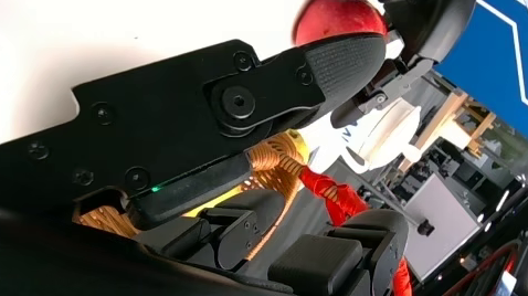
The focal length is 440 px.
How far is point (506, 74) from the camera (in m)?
1.168
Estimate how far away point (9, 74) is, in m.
0.190
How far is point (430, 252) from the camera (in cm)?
177.6
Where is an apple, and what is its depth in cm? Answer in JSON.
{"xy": [336, 19], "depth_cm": 35.6}
